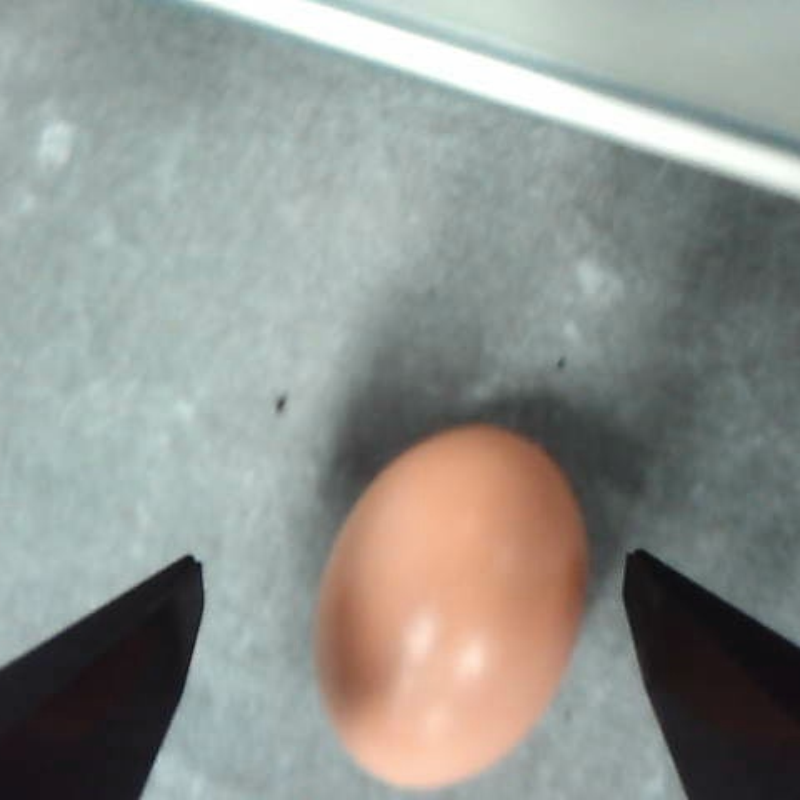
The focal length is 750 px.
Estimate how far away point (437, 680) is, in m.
0.11
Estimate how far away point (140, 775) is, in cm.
10.2
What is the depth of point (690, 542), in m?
0.14
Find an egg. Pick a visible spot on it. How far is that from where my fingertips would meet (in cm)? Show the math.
Where the fingertips would meet: pixel (419, 578), depth: about 12.3 cm
Egg: pixel (454, 605), depth: about 11.0 cm
Forward = object depth - fingertip depth = 11.0 - 12.3 = -1.3 cm
Right of the fingertips: about 0.5 cm
Down from the fingertips: about 0.1 cm
Total distance = sqrt(forward^2 + right^2 + down^2) = sqrt((-1.3)^2 + 0.5^2 + 0.1^2) = 1.4 cm
